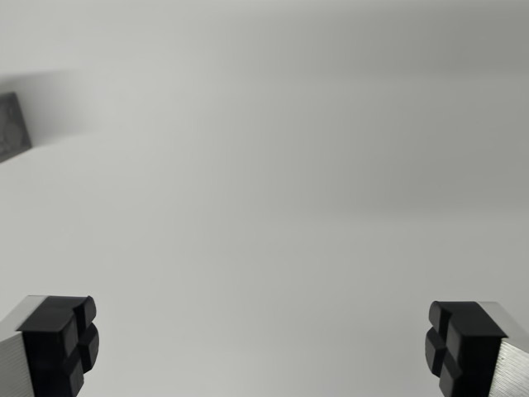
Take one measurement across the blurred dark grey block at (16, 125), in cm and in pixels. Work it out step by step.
Real size ≈ 5.6 cm
Edge pixels: (16, 94), (16, 155)
Size in the image = 155 − 94 = 61 px
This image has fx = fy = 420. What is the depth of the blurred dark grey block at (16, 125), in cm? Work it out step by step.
Depth = focal length × real size ÷ size in the image = 420 × 5.6 ÷ 61 = 38.6 cm
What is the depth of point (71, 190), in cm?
40.9
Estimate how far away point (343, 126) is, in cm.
38.9
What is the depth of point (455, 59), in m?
0.369
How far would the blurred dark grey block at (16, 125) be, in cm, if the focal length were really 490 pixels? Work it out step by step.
Depth = focal length × real size ÷ size in the image = 490 × 5.6 ÷ 61 = 45.0 cm
